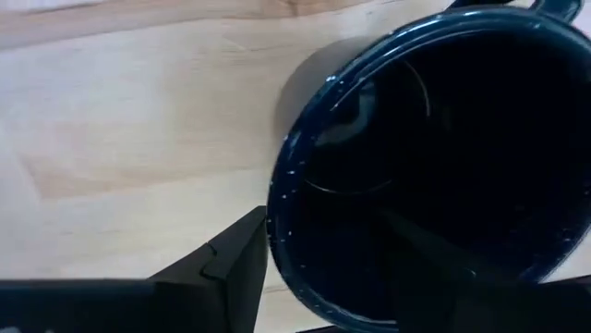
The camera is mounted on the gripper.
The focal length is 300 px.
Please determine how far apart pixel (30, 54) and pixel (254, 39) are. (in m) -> 0.103 m
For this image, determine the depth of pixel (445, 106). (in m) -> 0.146 m
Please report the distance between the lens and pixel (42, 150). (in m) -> 0.154 m
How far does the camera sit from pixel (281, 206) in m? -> 0.091 m
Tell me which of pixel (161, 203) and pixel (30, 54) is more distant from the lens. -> pixel (161, 203)
